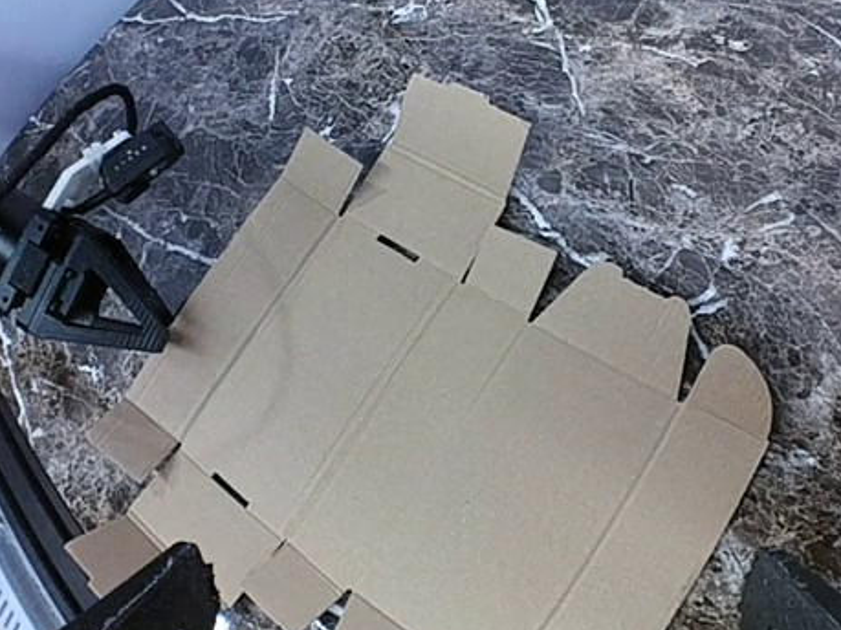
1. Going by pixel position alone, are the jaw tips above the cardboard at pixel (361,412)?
no
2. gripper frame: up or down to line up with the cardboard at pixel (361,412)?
down
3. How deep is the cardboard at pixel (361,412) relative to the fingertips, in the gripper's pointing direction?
20.7 centimetres
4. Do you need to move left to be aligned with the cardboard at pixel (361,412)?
yes
